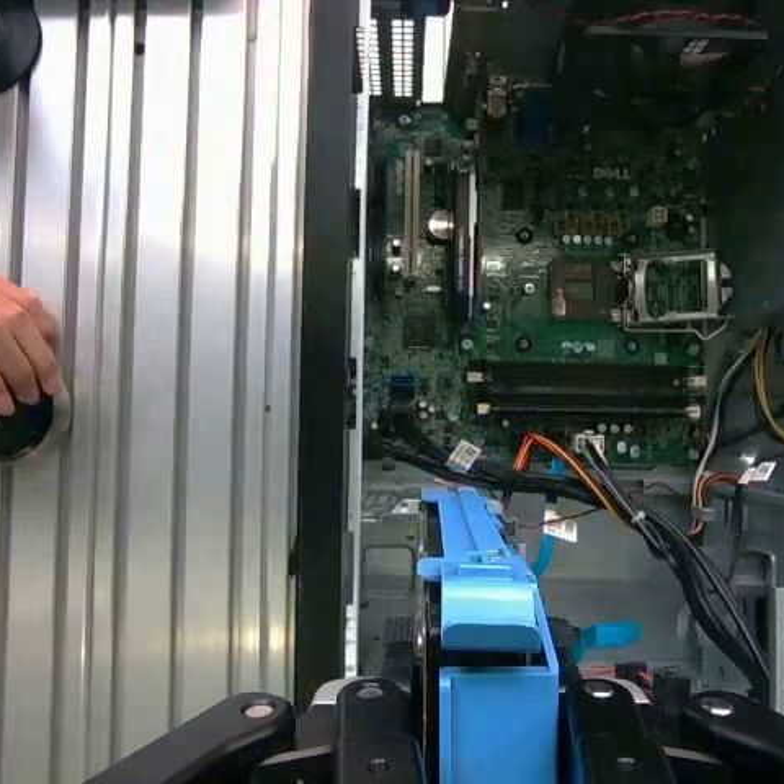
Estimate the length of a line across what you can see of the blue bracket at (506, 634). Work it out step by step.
Physical size ~ 1.9 cm
Endpoints: (442, 641), (547, 630)
Apparent size = sqrt((547 - 442)**2 + (641 - 630)**2) = 106 px
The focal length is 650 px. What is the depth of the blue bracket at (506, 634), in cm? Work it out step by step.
Depth = focal length * physical size / apparent size = 650 * 1.9 / 106 = 11.7 cm
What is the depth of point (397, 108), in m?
0.447
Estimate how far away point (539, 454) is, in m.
0.408
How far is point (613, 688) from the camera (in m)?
0.112
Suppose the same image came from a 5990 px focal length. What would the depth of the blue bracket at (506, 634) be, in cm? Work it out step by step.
Depth = focal length * physical size / apparent size = 5990 * 1.9 / 106 = 107.4 cm
